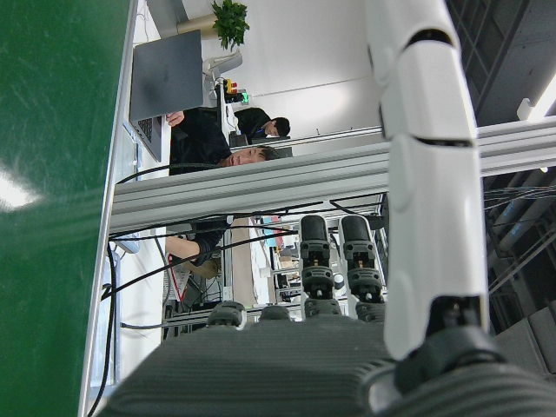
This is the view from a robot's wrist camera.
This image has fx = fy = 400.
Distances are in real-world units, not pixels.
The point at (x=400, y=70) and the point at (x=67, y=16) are 37.0 cm apart.
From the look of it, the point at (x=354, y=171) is 53.0 cm from the camera.
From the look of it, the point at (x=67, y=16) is 34.8 cm from the camera.
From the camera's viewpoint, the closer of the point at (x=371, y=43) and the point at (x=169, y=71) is the point at (x=371, y=43).
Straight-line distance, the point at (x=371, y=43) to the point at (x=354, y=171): 45.0 cm.
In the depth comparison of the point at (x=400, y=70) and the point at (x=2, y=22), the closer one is the point at (x=400, y=70).
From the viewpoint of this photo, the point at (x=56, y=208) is 29.2 cm away.
